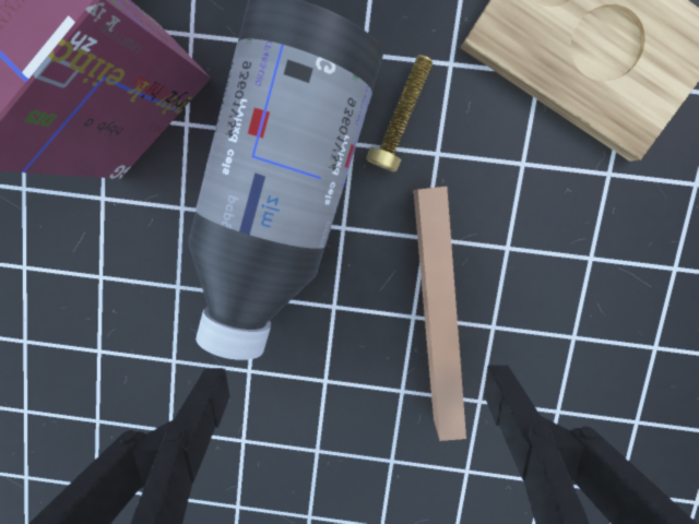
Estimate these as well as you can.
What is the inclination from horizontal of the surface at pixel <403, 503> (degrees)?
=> 0 degrees
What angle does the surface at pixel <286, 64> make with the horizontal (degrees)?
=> 1 degree
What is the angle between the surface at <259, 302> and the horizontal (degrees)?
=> 42 degrees
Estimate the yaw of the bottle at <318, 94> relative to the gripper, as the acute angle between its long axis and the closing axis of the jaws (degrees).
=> 72 degrees
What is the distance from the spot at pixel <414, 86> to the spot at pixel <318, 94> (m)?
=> 0.058 m
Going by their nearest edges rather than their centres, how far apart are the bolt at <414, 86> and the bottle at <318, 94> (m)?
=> 0.010 m
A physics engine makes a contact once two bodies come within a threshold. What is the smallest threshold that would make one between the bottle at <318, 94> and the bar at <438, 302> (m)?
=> 0.032 m
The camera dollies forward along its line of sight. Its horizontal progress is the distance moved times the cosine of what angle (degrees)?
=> 81 degrees
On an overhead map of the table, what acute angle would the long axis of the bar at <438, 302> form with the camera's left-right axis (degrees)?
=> 84 degrees
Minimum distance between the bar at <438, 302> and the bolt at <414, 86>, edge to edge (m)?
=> 0.012 m
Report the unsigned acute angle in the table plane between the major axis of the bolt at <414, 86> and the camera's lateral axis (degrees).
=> 67 degrees
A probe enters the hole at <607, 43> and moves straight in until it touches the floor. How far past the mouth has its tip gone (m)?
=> 0.003 m
